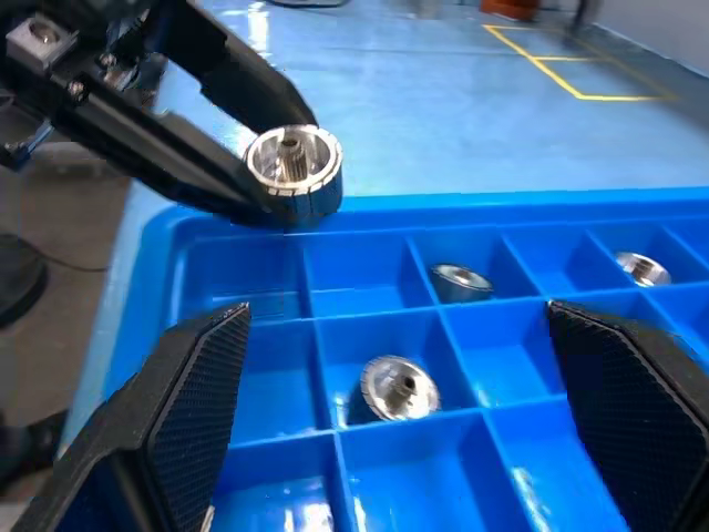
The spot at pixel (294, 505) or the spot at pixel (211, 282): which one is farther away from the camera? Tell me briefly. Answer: The spot at pixel (211, 282), I'd say.
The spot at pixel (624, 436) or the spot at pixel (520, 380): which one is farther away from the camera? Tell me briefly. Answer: The spot at pixel (520, 380), I'd say.
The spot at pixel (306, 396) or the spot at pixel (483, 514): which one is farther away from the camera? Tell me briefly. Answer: The spot at pixel (306, 396), I'd say.
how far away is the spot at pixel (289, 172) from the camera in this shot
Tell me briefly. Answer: 5.7 inches.
